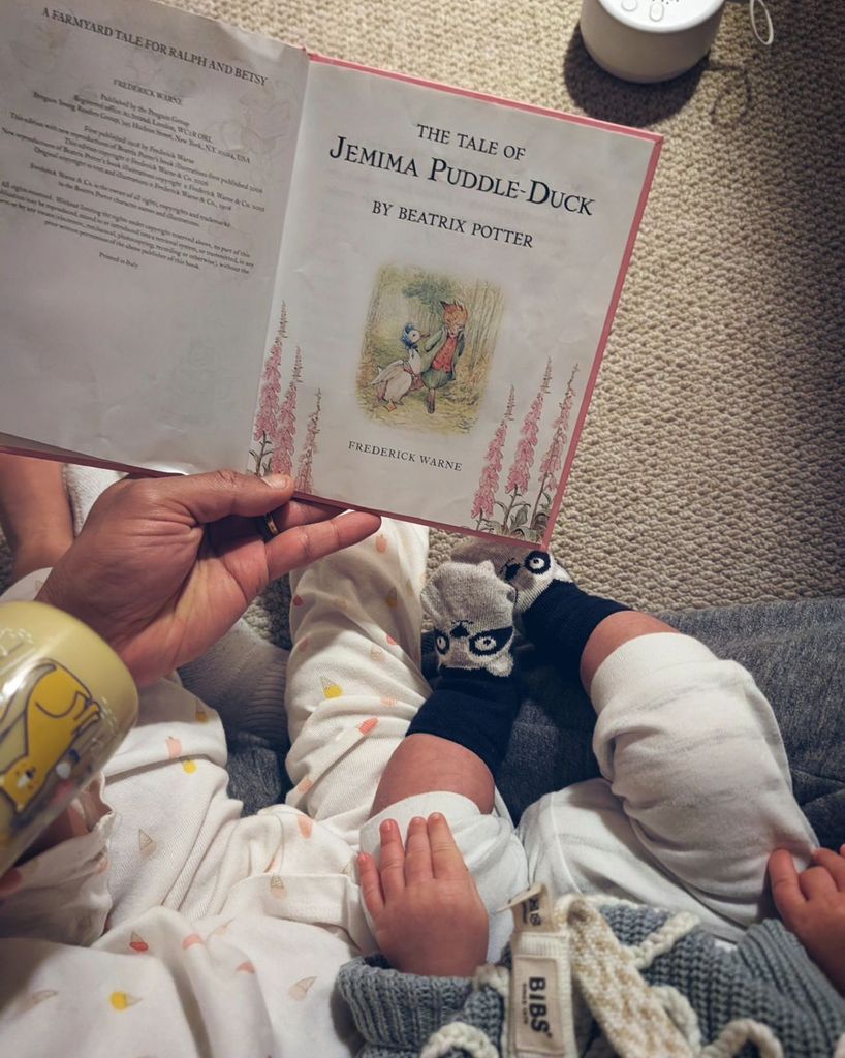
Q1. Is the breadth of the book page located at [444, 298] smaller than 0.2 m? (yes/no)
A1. yes

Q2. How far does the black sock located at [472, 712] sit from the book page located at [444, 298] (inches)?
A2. 7.2 in

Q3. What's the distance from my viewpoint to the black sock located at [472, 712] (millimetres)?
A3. 563 mm

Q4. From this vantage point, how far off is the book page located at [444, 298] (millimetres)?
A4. 491 mm

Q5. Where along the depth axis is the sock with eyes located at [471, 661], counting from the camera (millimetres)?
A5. 582 mm

